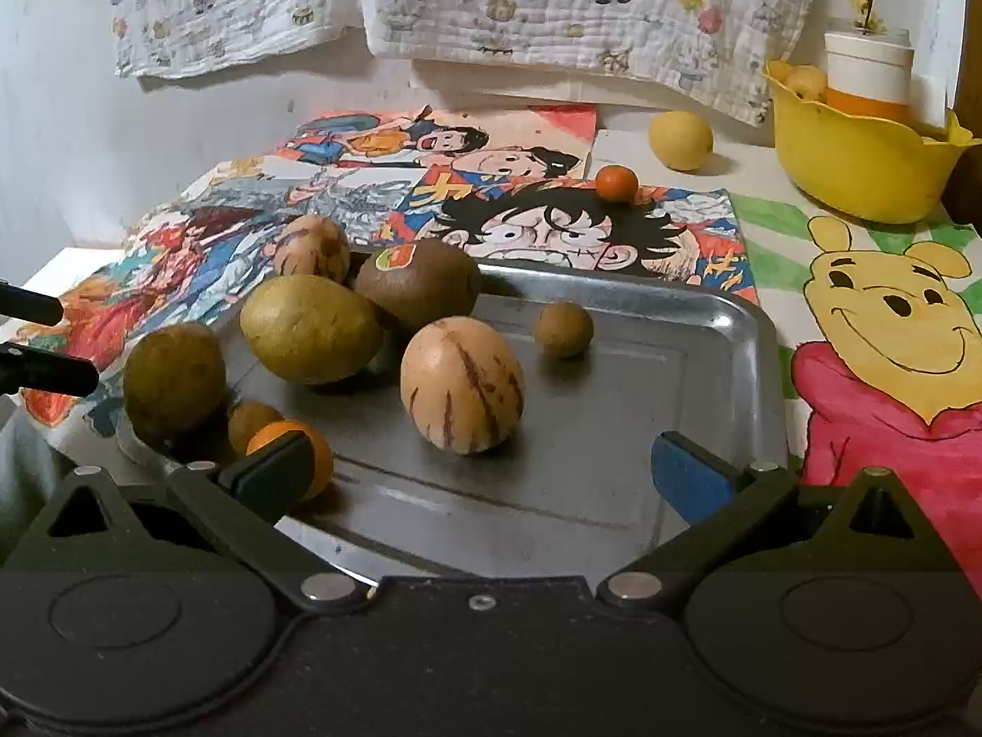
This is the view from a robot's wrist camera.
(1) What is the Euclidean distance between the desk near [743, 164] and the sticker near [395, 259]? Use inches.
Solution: 15.0 inches
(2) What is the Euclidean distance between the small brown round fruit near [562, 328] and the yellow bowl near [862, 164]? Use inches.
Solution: 11.2 inches
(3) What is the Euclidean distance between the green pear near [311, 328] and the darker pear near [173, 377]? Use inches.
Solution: 2.7 inches
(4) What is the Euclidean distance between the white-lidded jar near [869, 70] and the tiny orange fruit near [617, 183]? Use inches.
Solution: 9.3 inches
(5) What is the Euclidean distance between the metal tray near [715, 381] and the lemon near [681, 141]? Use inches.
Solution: 10.7 inches
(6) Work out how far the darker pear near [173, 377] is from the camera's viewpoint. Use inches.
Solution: 8.0 inches
